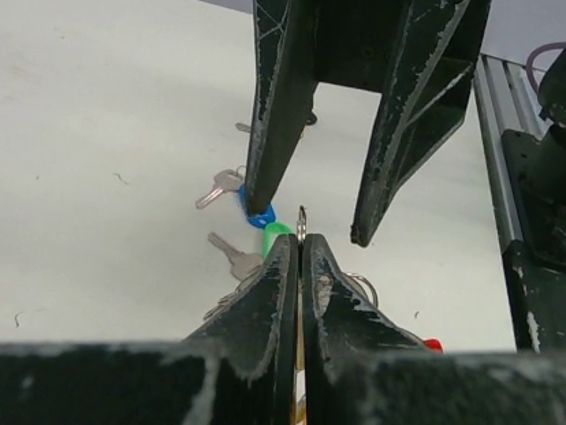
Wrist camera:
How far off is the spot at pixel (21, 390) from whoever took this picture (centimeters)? 3 cm
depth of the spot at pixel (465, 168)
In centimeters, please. 51 cm
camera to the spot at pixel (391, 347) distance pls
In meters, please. 0.07 m
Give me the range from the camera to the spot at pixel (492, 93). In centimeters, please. 64 cm
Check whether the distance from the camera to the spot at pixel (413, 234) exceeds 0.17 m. yes
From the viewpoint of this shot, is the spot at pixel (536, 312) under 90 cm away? yes
